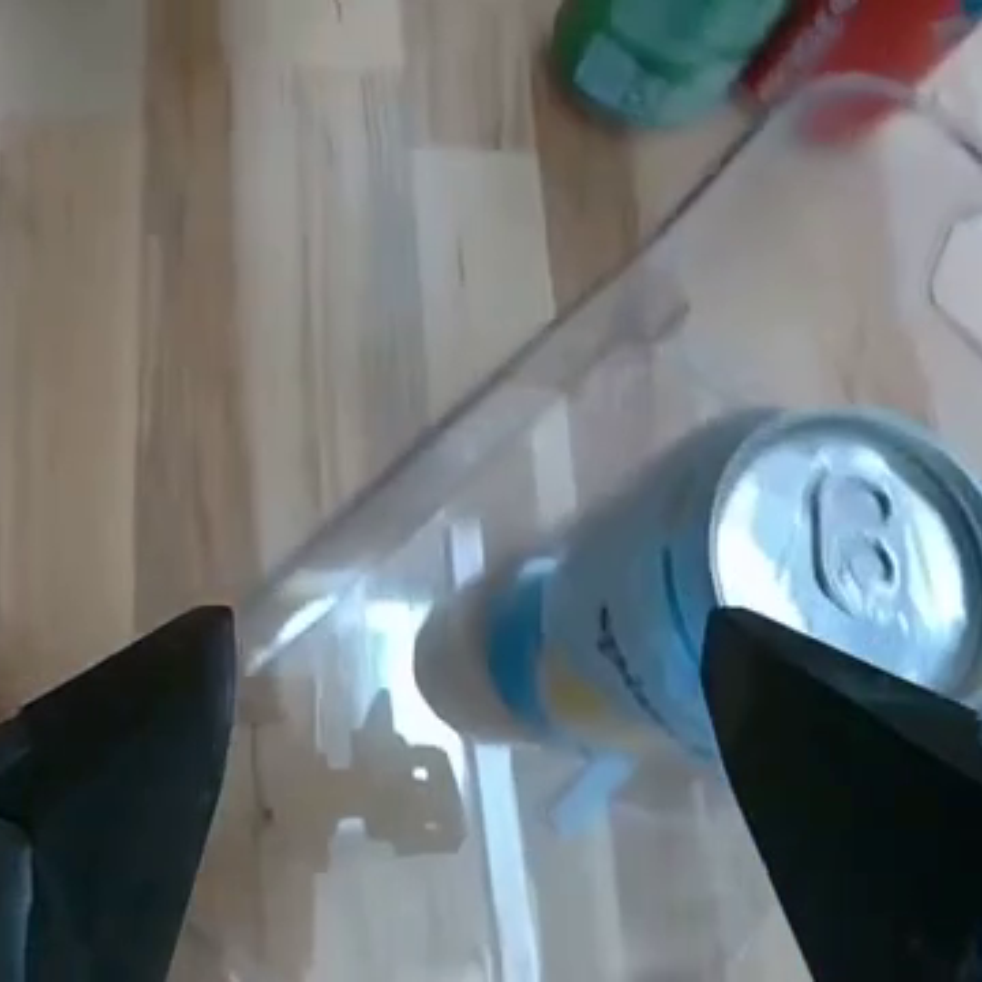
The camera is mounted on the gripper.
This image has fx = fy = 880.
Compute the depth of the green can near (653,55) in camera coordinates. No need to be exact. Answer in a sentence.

From the viewpoint of this photo, the green can near (653,55) is 27 cm away.

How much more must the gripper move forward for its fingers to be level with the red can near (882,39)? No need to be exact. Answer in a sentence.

In the pointing direction, the distance still to close between the jaws and the red can near (882,39) is 20 cm.

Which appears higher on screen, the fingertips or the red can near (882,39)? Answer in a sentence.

The red can near (882,39) is higher in the camera image.

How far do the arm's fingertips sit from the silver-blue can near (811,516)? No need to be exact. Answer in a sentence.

The straight-line distance between the gripper tips and the silver-blue can near (811,516) is 7 cm.

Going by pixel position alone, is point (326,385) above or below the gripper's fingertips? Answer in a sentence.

In the image, point (326,385) is above the gripper's fingertips.

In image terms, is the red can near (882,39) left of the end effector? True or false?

false

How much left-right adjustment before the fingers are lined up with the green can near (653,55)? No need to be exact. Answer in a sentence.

Laterally, the green can near (653,55) lies away from the gripper tips by 7 cm right.

